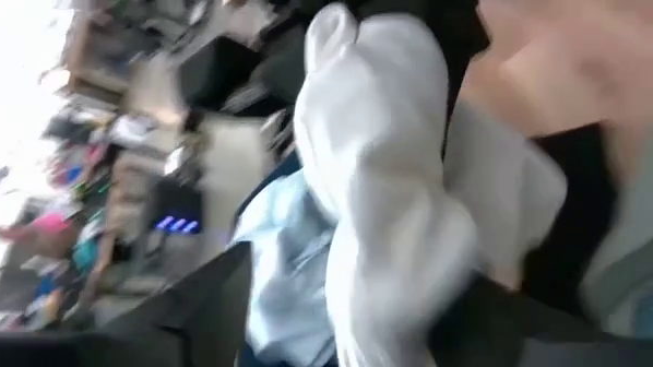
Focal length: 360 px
Operator: For alignment with the black garment @ (x=557, y=262), is a rightward move of the end effector required? Yes or no?
Robot: yes
Operator: how do i move the hand so it points straight at the white cloth @ (x=355, y=185), left/right and up/down
A rough figure will do.
Robot: right: 0 inches and up: 1 inch
Operator: In the direction the gripper is pointing, how far off is the black garment @ (x=557, y=262)? A rough figure will do.
Robot: 6 inches
